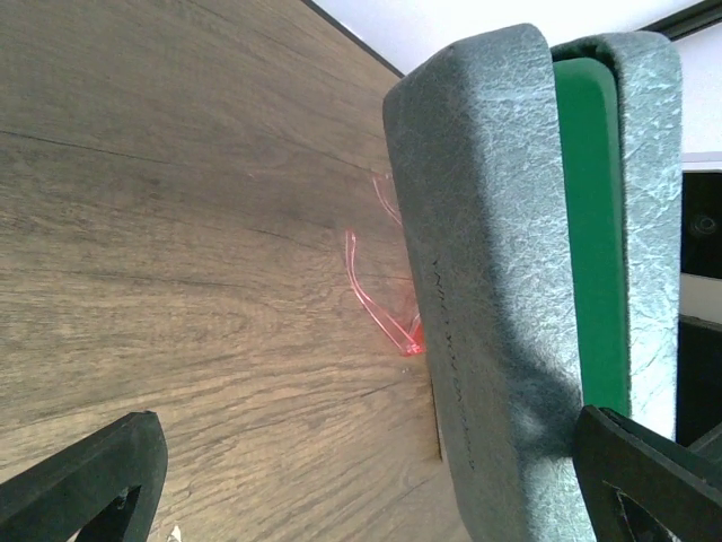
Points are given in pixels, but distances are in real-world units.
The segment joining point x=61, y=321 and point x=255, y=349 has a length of 12.3 centimetres.
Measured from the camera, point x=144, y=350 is 24.4 centimetres away.
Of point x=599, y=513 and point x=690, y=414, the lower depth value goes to point x=599, y=513.
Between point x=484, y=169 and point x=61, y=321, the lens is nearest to point x=484, y=169.
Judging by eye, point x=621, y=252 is 8.7 centimetres from the camera.
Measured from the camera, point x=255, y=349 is 30.9 centimetres away.
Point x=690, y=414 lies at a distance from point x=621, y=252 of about 12.1 centimetres.
